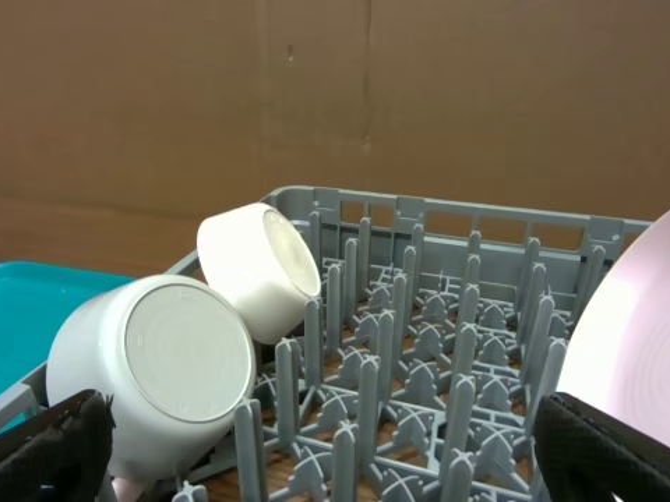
The real-world distance between point [116, 112] and point [50, 197] is approximately 0.235 m.
Relative to the camera, point [116, 112] is deeper than point [186, 338] by 0.429 m.
Relative to the camera, point [240, 209] sits at a depth of 0.361 m.
A straight line from point [134, 446] to point [462, 460] would be 0.157 m long.
The depth of point [134, 326] is 0.234 m.
The distance of point [186, 338] from point [134, 326] is about 0.031 m.
